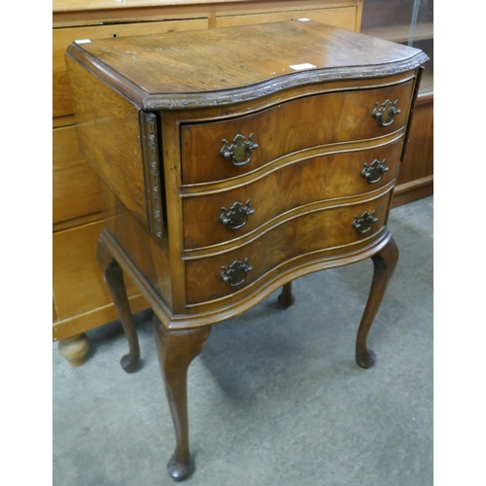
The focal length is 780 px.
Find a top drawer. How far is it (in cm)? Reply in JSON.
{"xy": [288, 131], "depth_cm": 131.1}
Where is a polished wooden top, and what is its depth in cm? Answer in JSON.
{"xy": [237, 61], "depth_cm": 132.4}
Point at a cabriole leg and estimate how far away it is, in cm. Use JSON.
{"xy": [177, 386], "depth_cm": 140.2}
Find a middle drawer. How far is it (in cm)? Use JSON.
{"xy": [286, 193], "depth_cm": 137.8}
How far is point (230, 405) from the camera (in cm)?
171.5
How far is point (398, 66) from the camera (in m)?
1.364
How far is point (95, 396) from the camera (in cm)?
172.9
